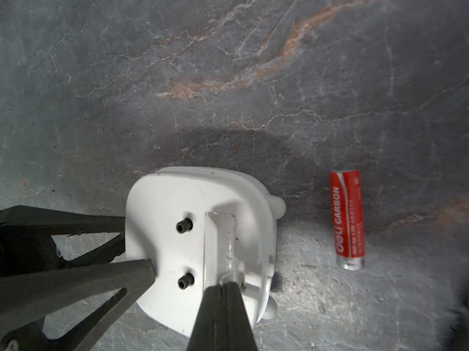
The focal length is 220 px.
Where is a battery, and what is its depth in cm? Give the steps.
Location: (343, 180)
Edges: (344, 170), (351, 270)
Size in pixels = sqrt((351 - 344)^2 + (270 - 170)^2) = 100 px
Real size: about 4.8 cm
Depth = focal length * real size / size in pixels = 220 * 4.8 / 100 = 10.6 cm
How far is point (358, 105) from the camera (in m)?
0.114
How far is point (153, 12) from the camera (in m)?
0.159
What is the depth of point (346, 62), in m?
0.114
